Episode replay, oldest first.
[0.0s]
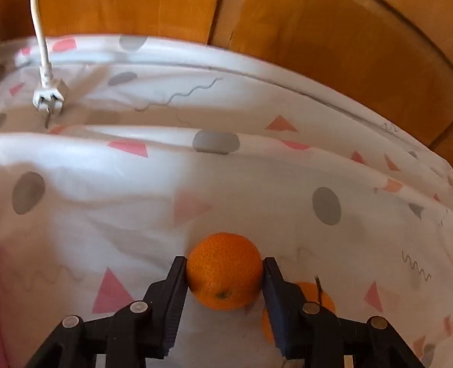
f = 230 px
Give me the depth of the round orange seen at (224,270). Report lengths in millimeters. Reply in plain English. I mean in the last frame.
The range from the camera to the round orange seen at (224,270) is 95 millimeters.
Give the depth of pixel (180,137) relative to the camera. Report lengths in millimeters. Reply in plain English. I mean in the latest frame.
Seen from the camera, pixel (180,137) lies at a depth of 144 millimeters.
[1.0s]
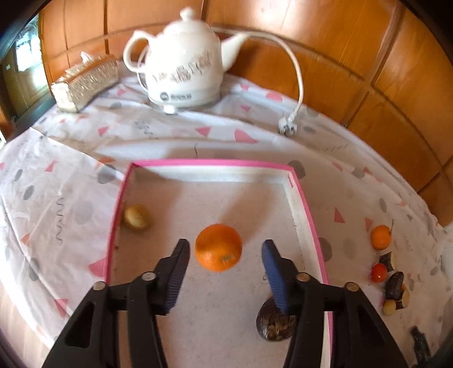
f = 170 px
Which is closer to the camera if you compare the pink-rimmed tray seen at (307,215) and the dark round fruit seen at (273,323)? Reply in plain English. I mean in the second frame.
Of the pink-rimmed tray seen at (307,215) and the dark round fruit seen at (273,323), the one in front from the camera's view is the dark round fruit.
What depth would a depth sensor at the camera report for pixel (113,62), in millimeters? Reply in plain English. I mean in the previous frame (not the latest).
Along the camera's viewing axis, pixel (113,62) is 205 millimeters out.
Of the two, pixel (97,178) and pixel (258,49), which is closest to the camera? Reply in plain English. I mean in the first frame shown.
Out of pixel (97,178) and pixel (258,49), closest to the camera is pixel (97,178).
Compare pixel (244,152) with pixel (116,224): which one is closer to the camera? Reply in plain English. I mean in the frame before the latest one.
Of pixel (244,152) and pixel (116,224), the lower depth value goes to pixel (116,224).
